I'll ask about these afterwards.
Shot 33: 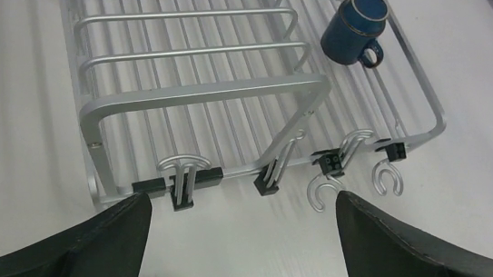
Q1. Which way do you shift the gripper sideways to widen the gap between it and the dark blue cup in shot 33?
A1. Left.

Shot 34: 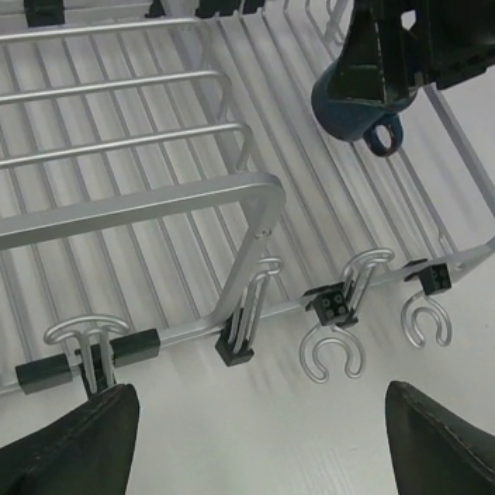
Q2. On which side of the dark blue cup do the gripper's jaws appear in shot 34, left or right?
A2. Left.

